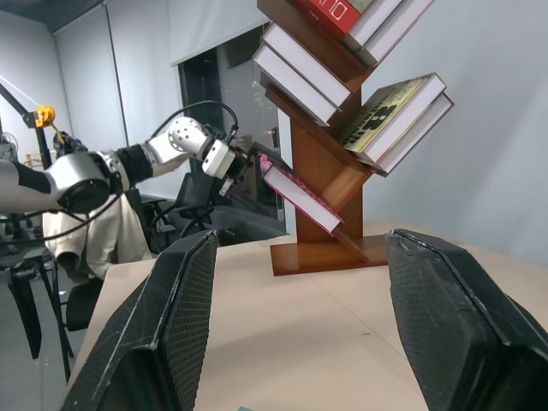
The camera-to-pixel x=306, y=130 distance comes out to 68.5 centimeters.
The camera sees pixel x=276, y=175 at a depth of 54.1 centimeters.
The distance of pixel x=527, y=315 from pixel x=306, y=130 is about 64.7 centimeters.
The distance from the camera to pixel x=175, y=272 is 7.4 centimeters.
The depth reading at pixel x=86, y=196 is 46.6 centimeters.
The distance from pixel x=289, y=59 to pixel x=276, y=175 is 17.4 centimeters.
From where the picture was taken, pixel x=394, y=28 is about 50.8 centimeters away.
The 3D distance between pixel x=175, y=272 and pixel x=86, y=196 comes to 45.9 centimeters.
